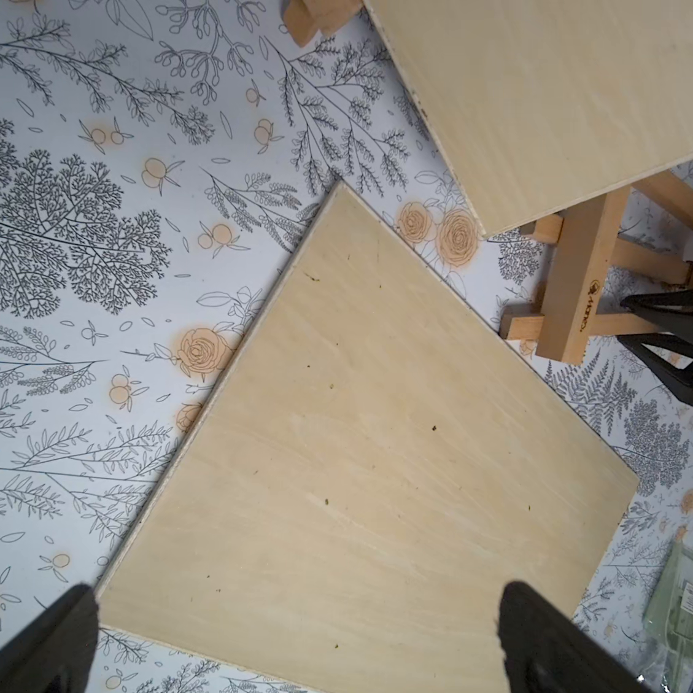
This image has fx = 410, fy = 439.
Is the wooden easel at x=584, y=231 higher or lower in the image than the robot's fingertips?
higher
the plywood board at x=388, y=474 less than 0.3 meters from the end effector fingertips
yes
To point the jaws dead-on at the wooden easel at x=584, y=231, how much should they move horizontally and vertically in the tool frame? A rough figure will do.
right: 0.22 meters / up: 0.03 meters
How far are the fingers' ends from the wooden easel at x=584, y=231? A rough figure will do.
approx. 0.34 meters
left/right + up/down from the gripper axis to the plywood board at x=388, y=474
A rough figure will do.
right: 0.07 meters / down: 0.12 meters
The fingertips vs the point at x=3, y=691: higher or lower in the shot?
higher
